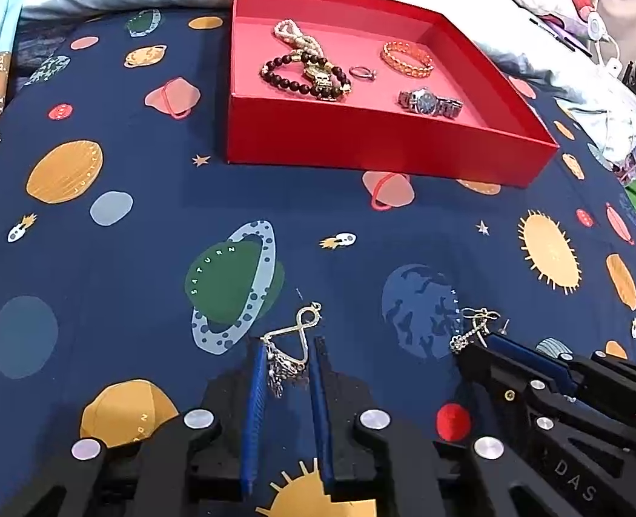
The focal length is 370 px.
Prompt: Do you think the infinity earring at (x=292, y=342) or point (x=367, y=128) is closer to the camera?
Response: infinity earring at (x=292, y=342)

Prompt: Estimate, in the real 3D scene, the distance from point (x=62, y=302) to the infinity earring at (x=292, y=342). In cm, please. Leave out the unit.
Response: 11.2

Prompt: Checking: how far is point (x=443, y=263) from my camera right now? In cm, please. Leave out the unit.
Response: 21.2

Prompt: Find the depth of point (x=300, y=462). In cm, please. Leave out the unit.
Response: 13.9

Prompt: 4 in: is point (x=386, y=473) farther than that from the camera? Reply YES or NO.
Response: NO.

